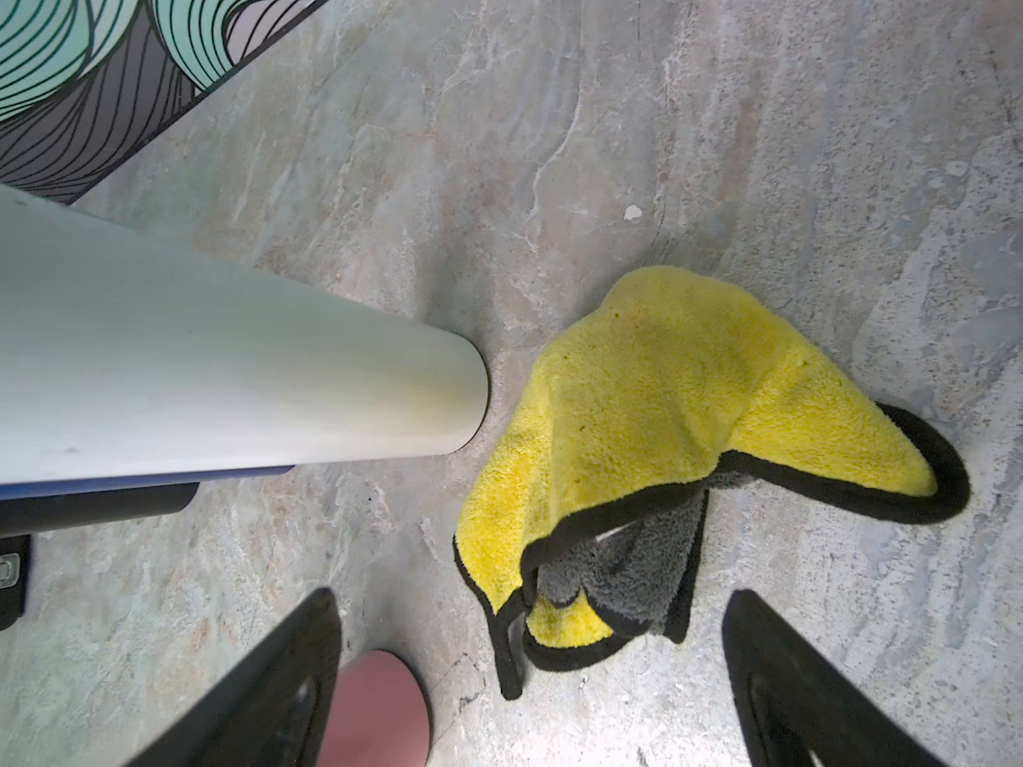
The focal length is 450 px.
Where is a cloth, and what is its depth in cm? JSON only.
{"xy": [677, 389], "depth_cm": 15.1}
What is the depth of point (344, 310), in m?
0.174
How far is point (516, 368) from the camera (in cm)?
24.5
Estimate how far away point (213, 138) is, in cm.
41.2
